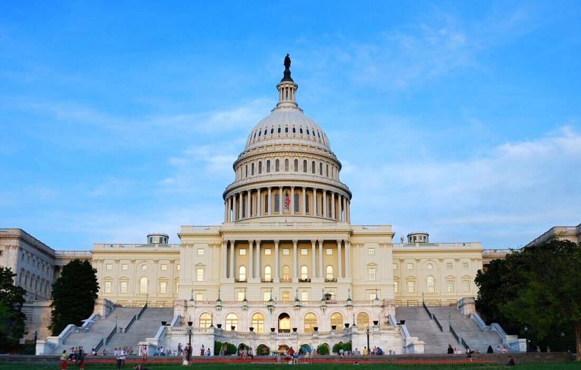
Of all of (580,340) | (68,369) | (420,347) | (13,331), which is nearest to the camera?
(68,369)

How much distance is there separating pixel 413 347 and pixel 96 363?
2837 cm

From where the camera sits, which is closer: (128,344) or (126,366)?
(126,366)

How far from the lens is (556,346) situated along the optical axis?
219ft

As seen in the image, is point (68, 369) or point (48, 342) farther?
point (48, 342)

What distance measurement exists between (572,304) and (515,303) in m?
6.75

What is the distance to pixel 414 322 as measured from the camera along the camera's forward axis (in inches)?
3147

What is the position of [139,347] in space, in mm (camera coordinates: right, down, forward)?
(-13603, 14601, 66750)

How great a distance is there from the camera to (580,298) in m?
56.1

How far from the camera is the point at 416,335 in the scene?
241 feet

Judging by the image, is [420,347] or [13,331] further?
[13,331]

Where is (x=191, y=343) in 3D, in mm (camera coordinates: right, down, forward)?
(-9378, 15060, 70688)

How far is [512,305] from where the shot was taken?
63.1m

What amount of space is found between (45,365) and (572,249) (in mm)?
51627

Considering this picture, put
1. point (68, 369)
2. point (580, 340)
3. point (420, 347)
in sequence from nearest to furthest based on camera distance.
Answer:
point (68, 369)
point (580, 340)
point (420, 347)

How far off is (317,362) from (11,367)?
21464mm

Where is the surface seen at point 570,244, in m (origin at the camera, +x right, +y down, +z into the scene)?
(29.47, 6.32, 78.25)

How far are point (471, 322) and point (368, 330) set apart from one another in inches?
636

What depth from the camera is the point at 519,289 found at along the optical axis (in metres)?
68.9

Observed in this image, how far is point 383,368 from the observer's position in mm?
46625

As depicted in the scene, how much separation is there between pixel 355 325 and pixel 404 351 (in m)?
5.52

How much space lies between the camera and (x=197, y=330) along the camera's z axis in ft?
233

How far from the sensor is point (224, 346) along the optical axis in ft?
228
